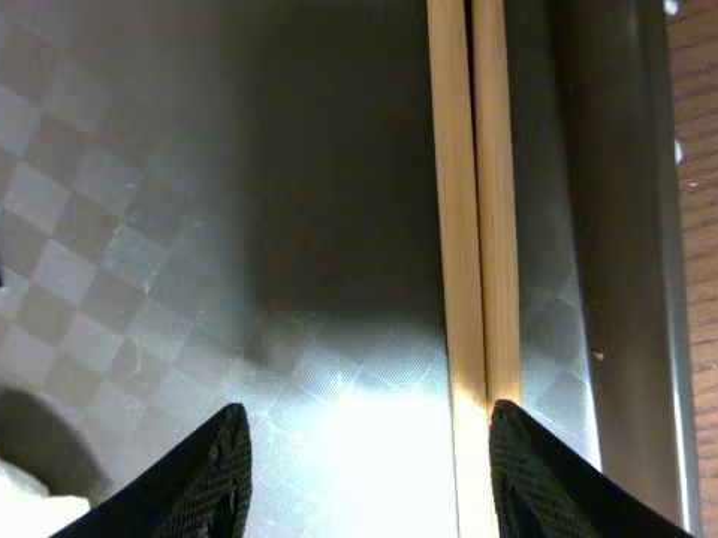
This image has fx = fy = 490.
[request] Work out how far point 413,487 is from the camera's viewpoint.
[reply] Looks like 4.7 inches.
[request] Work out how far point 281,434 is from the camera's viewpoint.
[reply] Looks like 4.6 inches.
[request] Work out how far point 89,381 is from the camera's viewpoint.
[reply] Looks like 4.6 inches.
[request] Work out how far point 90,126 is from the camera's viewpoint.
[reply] Looks like 4.0 inches.
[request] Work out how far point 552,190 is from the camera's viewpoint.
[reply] Looks like 3.9 inches.
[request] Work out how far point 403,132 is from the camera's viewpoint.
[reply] Looks like 3.9 inches.
